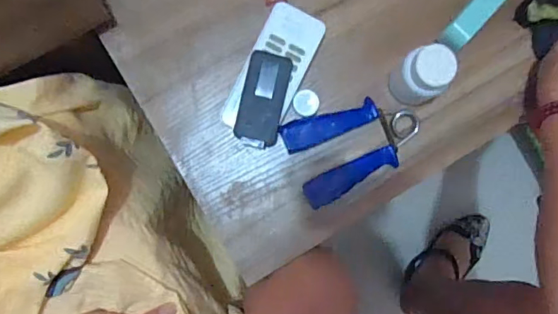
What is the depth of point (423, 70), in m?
0.419
